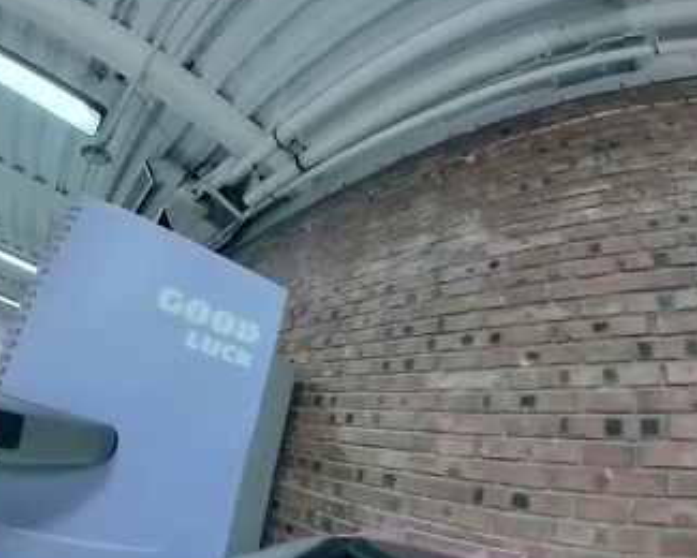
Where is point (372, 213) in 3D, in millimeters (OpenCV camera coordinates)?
(104, -294, 1498)

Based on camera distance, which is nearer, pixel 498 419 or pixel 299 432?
pixel 498 419

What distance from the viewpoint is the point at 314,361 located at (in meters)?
1.24

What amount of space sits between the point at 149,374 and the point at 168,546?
0.383ft

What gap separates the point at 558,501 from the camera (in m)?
0.51

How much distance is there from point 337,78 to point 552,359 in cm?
161.6

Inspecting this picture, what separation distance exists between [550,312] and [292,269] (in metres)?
1.24

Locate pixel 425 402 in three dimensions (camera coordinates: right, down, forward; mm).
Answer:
(222, 339, 853)

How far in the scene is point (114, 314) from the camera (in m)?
0.19

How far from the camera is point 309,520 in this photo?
85.5 cm

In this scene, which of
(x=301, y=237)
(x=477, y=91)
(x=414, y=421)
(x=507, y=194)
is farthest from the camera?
(x=301, y=237)

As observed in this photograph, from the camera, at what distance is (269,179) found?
69.86 inches

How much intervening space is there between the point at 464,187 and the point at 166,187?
6.147 feet

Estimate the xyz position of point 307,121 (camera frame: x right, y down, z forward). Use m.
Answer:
(-0.173, -0.701, 1.449)

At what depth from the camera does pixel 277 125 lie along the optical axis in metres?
1.55

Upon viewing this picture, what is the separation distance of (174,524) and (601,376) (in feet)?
2.74

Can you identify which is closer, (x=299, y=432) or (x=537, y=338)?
(x=537, y=338)

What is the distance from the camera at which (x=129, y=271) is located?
0.20m

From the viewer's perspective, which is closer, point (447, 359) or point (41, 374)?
point (41, 374)

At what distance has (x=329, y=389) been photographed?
1111mm

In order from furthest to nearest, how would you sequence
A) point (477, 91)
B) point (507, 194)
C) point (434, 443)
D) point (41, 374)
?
point (477, 91) → point (507, 194) → point (434, 443) → point (41, 374)

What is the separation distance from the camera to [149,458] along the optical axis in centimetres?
16.5

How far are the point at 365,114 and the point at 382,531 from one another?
1539 mm
